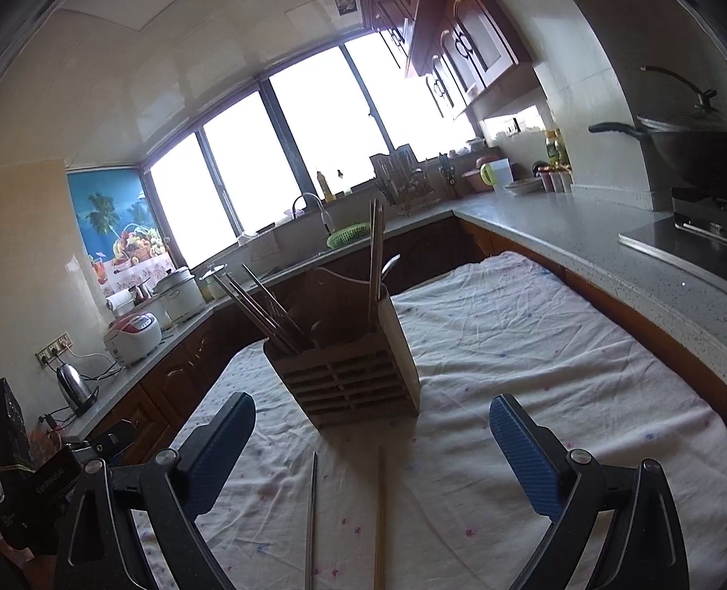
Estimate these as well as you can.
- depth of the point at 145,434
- Approximately 842 millimeters
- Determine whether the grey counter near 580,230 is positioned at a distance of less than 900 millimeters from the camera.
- Yes
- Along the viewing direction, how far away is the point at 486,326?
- Approximately 420 millimeters
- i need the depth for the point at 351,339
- Approximately 302 millimeters
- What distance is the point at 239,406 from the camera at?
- Approximately 96 millimeters
